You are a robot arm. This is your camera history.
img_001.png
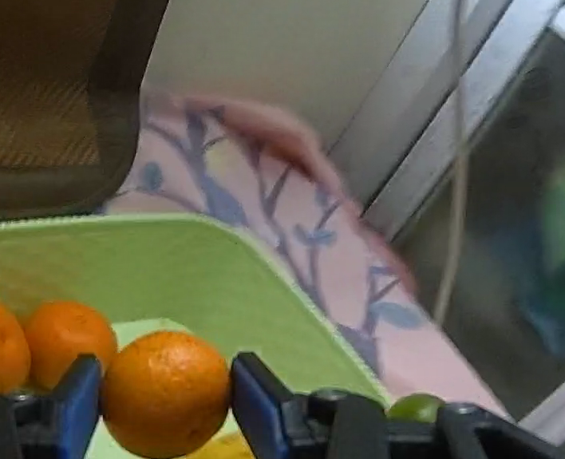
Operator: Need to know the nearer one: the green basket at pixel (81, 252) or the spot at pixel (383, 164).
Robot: The green basket at pixel (81, 252)
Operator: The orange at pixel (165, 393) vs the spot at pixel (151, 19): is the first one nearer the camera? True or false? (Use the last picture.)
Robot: True
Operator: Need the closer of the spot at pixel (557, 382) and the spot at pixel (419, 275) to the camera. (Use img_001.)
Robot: The spot at pixel (557, 382)
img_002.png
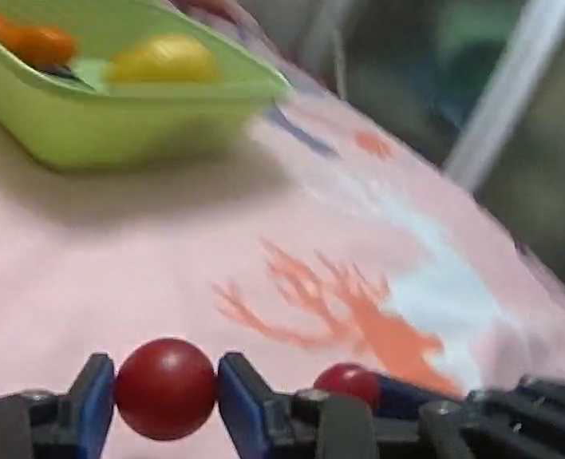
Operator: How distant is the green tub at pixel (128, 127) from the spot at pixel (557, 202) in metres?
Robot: ~0.417m
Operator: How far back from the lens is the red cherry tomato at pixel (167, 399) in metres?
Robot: ~0.132m
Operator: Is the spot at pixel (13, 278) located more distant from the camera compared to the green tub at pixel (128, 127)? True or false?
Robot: False
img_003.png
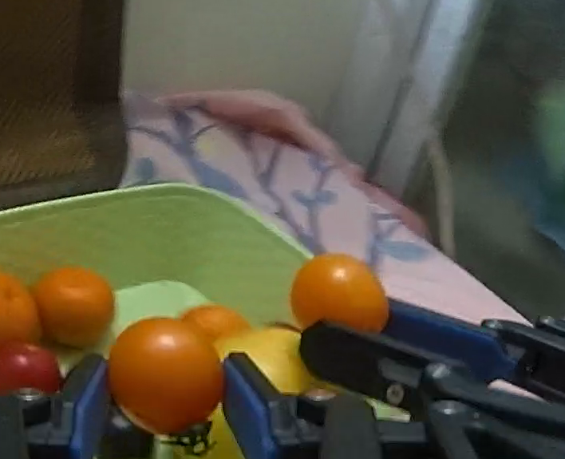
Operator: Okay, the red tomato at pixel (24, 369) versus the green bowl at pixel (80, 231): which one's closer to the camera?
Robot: The red tomato
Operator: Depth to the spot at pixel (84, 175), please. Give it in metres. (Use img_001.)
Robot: ~0.323m
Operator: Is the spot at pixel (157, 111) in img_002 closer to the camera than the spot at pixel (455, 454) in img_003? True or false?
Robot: False
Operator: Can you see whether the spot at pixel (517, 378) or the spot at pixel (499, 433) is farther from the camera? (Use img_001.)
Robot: The spot at pixel (517, 378)
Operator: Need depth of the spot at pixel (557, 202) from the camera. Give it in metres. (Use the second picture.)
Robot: ~0.519m
